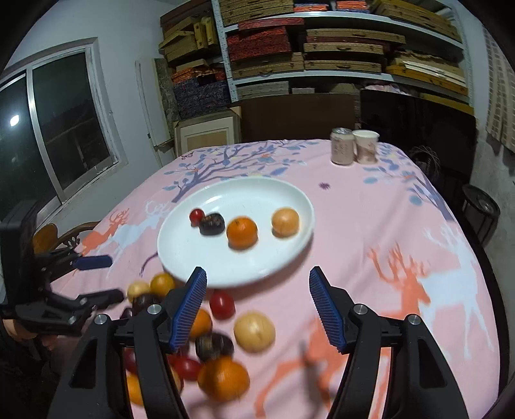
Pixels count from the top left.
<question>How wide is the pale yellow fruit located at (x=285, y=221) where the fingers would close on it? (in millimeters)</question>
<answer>Somewhere near 42 millimeters.</answer>
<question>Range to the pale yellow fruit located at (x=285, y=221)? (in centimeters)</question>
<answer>Roughly 28.7 centimeters from the viewpoint.</answer>
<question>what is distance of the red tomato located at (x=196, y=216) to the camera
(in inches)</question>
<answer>Its depth is about 13.4 inches.</answer>
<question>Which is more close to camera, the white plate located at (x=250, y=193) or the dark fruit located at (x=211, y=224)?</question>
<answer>Should be the dark fruit.</answer>
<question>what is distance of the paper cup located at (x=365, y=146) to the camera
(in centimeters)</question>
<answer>43.8 centimeters.</answer>
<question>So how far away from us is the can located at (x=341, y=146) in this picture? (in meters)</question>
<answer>Its depth is about 0.452 meters.</answer>
